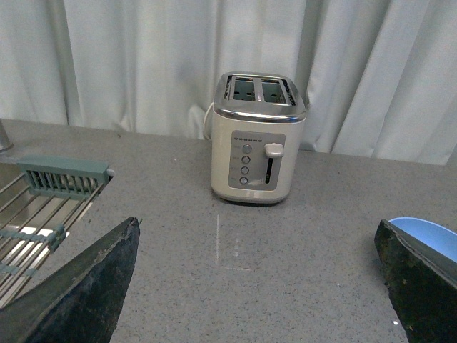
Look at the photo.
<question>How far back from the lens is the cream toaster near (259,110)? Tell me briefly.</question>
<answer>It's about 43.9 cm away.</answer>
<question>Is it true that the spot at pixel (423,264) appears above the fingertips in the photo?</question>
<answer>No.</answer>
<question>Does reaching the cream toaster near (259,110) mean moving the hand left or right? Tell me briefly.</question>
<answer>From what I can see, right.</answer>
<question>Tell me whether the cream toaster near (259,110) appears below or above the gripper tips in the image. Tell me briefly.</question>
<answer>In the image, the cream toaster near (259,110) is above the gripper tips.</answer>
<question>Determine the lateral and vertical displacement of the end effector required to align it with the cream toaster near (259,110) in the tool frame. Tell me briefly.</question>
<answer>The gripper should go 3.9 cm right and 6.6 cm down.</answer>
